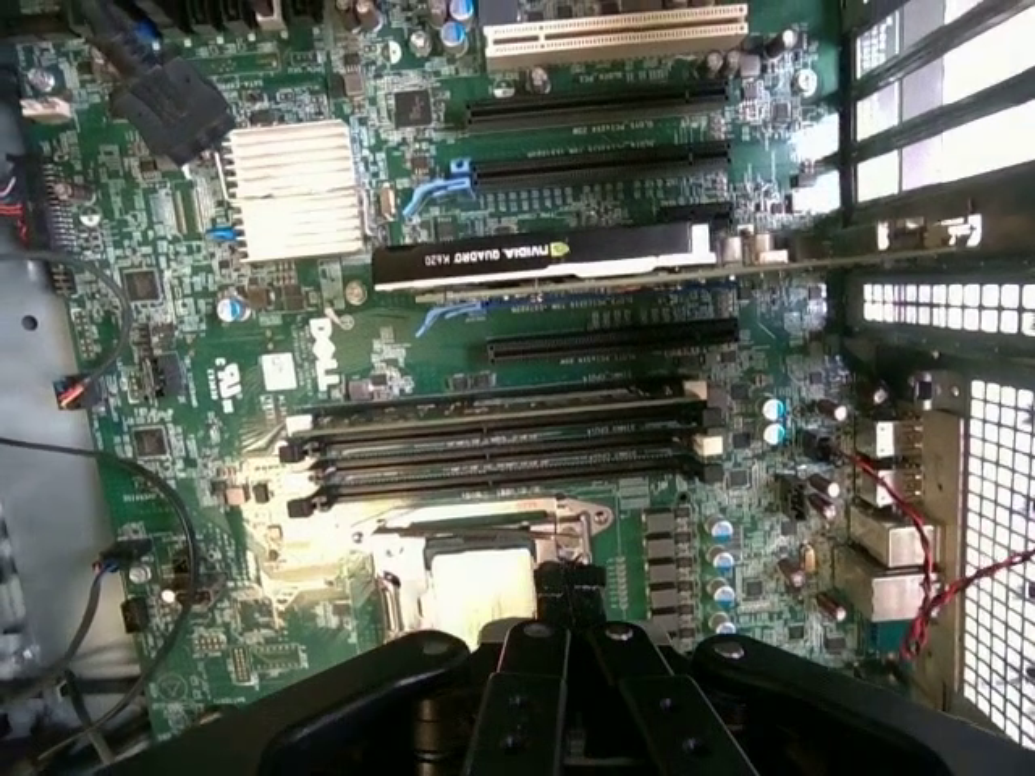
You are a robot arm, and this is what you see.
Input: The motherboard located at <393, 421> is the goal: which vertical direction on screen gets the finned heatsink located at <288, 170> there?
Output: Down.
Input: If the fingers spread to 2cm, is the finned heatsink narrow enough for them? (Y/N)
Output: N.
